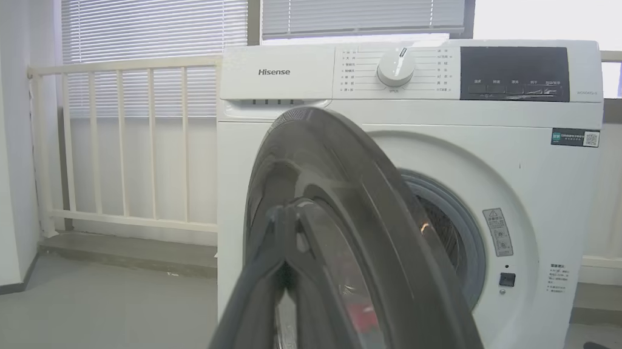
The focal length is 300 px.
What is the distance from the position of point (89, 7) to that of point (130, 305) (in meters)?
1.557

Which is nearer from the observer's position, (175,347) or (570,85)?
(570,85)

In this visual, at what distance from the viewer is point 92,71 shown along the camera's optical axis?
1.402m

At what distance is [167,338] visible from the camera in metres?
1.007

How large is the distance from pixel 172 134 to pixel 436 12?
4.394 feet

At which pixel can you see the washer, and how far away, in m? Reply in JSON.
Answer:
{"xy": [533, 185], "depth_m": 0.459}

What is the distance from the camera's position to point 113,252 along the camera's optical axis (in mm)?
1508

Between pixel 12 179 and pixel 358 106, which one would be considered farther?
pixel 12 179

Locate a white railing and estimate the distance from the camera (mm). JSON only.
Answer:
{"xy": [126, 137], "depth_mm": 1457}

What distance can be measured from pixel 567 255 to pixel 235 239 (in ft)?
1.715

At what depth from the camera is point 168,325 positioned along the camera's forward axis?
3.534 ft

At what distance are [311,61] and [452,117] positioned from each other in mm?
238

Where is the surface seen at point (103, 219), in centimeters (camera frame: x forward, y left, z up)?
(156.5, 117.0, -25.5)

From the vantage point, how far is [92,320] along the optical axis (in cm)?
107.1

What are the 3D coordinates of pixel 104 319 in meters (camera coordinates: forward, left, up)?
(1.081, 0.803, -0.571)

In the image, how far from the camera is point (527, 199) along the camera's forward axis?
1.514 feet

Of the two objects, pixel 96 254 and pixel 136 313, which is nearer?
pixel 136 313

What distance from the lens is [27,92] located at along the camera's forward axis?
1.313 meters

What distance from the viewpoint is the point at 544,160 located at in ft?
1.484
